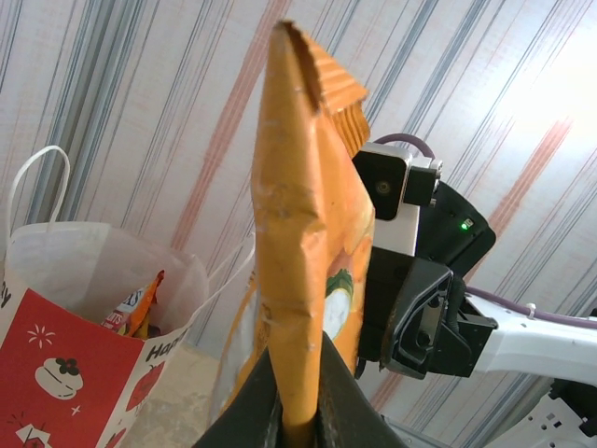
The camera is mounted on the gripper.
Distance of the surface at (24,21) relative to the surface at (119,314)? About 428 mm.
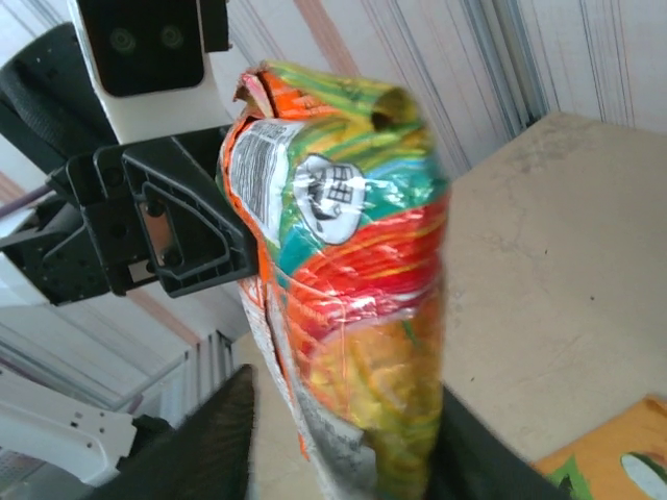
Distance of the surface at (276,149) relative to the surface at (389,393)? About 48 mm.
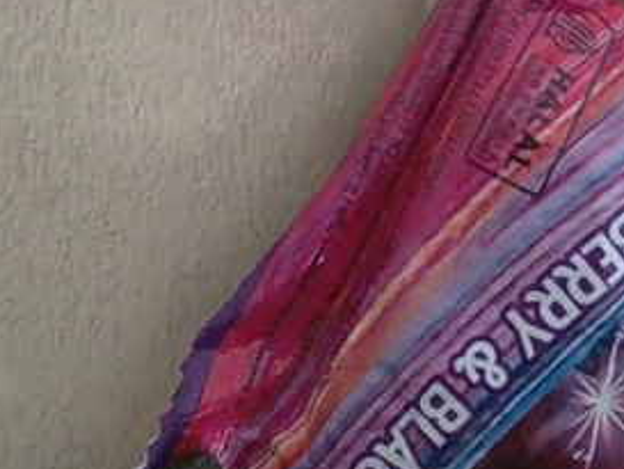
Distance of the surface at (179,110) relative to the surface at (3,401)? About 36 mm.
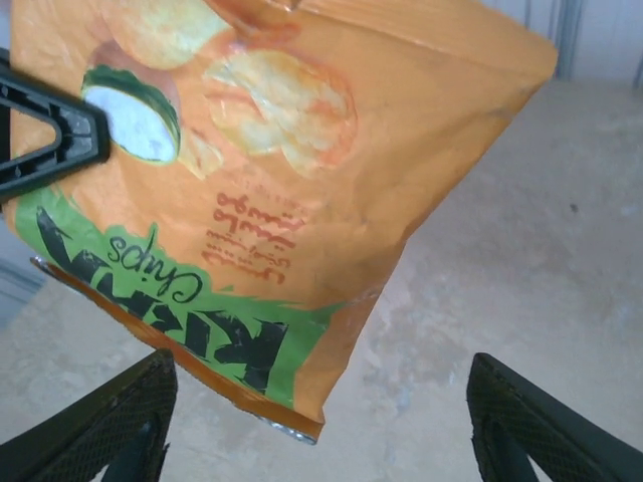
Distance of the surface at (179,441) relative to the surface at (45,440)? About 375 mm.
